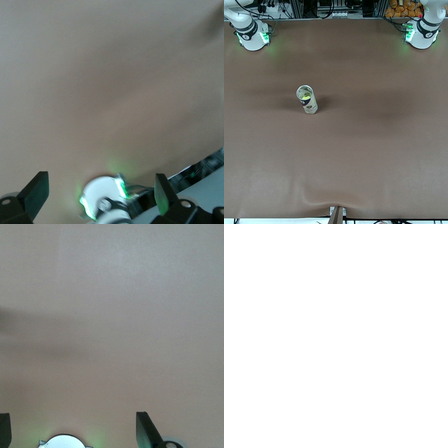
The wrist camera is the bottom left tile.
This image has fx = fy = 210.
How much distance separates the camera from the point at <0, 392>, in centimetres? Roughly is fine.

approximately 64 cm

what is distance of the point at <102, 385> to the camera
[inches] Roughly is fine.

approximately 26 in

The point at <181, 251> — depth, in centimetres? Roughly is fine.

approximately 60 cm

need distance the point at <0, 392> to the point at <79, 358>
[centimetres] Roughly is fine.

approximately 28 cm

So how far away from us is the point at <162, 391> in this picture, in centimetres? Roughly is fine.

approximately 69 cm

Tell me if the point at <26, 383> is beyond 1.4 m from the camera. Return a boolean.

false

